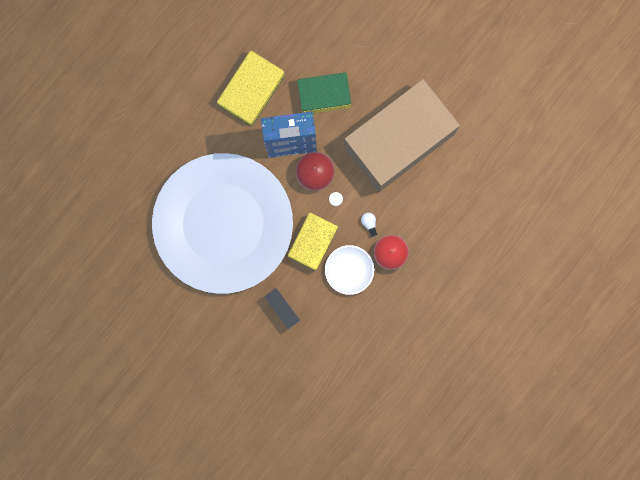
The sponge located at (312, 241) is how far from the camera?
That's 207 centimeters.
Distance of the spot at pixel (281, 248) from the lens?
209 centimeters from the camera.
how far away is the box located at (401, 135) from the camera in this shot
That's 203 centimeters.
